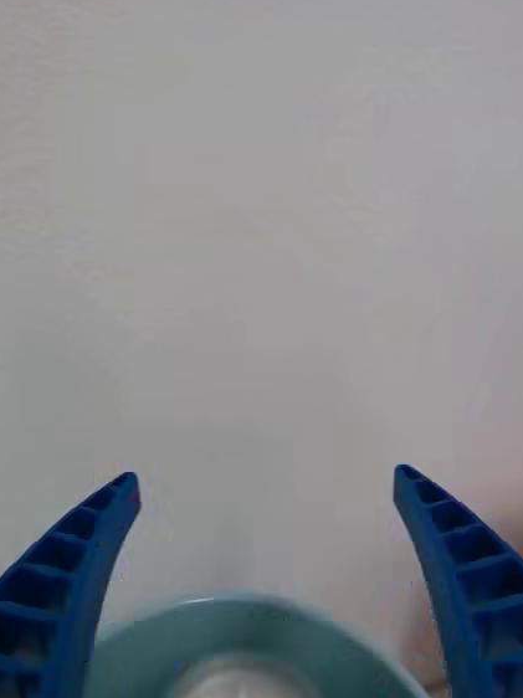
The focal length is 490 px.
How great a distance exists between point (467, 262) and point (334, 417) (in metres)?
0.114

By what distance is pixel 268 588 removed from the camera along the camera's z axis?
12.37 inches

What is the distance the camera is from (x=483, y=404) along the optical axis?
0.304 m

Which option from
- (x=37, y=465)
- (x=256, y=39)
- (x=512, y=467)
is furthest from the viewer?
(x=512, y=467)

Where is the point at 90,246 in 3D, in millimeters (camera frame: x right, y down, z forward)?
(-79, -47, 226)

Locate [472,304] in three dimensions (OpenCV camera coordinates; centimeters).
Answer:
(12.1, -2.5, 27.6)

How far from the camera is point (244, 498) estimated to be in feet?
0.934

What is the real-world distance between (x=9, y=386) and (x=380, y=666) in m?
0.209

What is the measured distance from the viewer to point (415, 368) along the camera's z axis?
282 mm

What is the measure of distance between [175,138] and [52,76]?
0.056 meters

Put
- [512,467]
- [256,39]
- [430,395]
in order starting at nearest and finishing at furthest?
1. [256,39]
2. [430,395]
3. [512,467]

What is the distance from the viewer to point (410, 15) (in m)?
0.227

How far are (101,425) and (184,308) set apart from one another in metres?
0.074

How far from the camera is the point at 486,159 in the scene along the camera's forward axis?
0.251m

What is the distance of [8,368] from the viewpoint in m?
0.233

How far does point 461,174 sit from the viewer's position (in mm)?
250

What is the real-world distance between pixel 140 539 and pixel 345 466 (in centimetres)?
12.6

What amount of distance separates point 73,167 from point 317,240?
0.117m

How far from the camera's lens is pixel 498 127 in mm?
248

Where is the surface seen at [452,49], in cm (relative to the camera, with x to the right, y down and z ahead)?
(9.4, -14.7, 23.4)

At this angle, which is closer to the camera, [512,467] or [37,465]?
[37,465]

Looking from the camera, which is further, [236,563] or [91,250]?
[236,563]

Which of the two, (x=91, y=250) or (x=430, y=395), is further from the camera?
(x=430, y=395)
